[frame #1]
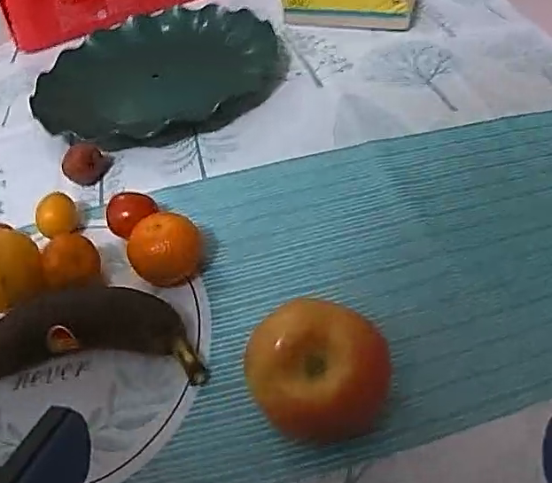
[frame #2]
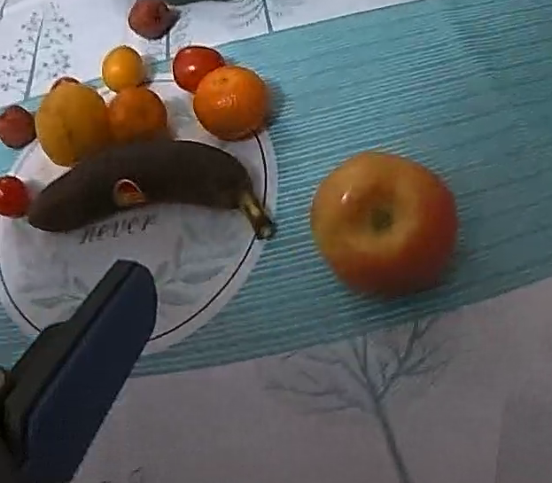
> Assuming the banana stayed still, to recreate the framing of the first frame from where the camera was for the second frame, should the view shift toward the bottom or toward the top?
Toward the top
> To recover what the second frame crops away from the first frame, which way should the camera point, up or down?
Up
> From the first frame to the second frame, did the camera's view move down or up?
Down
